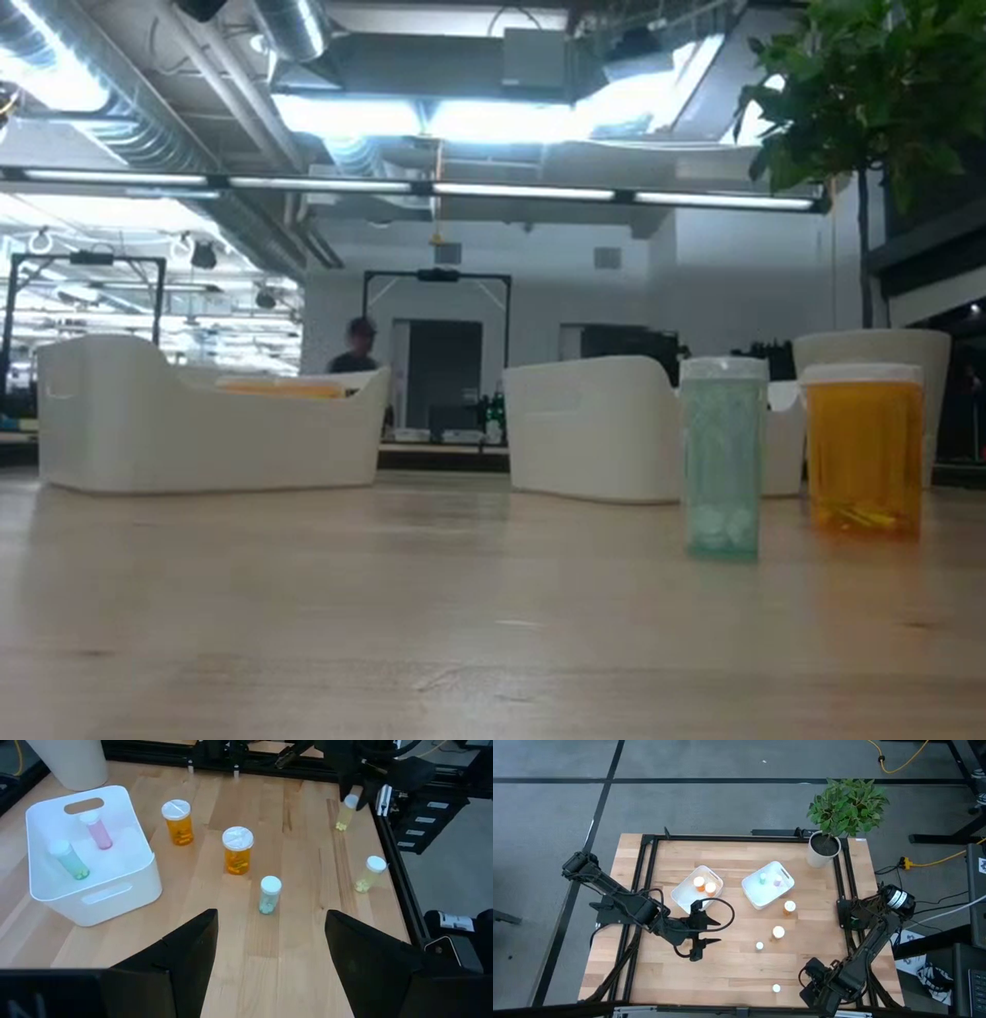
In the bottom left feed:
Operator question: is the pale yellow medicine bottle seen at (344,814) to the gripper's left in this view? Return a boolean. false
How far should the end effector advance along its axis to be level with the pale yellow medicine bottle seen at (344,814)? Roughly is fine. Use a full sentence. The fingertips would draw even with the pale yellow medicine bottle seen at (344,814) after a forward move of 15 inches.
